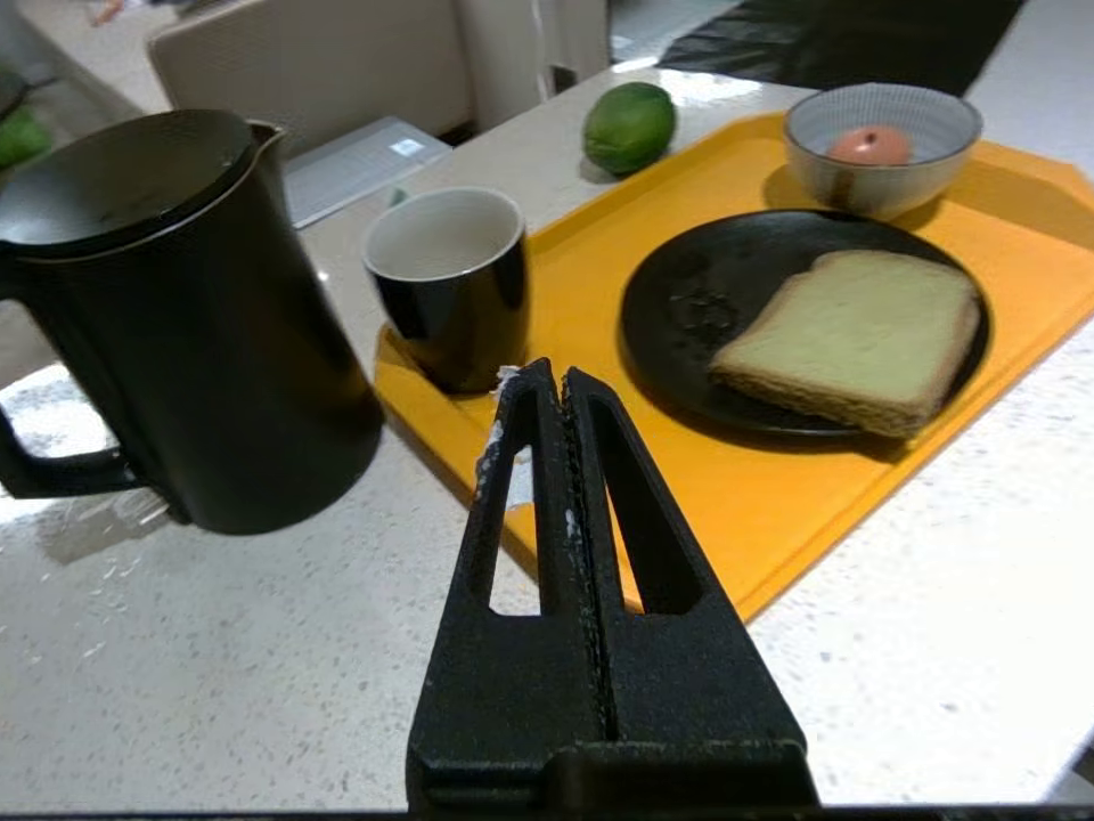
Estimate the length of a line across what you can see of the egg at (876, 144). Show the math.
Actual size ≈ 5.2 cm
Endpoints: (832, 144), (911, 144)
Size in pixels = 911 - 832 = 79 px
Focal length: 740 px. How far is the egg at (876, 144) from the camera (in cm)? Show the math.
Depth = focal length × actual size / size in pixels = 740 × 5.2 / 79 = 48.7 cm
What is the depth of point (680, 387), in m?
0.420
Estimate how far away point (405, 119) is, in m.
2.292
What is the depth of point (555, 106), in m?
0.736
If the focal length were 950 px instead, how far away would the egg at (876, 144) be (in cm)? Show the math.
Depth = focal length × actual size / size in pixels = 950 × 5.2 / 79 = 62.5 cm
